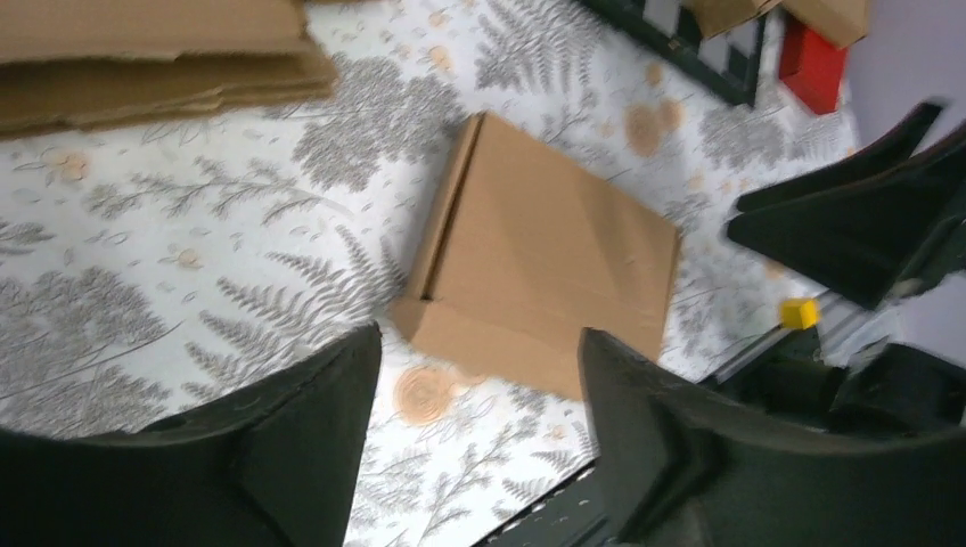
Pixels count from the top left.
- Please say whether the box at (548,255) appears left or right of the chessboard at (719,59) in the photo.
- left
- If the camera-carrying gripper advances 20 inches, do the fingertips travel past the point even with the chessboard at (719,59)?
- yes
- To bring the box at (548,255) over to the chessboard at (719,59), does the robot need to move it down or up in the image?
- up
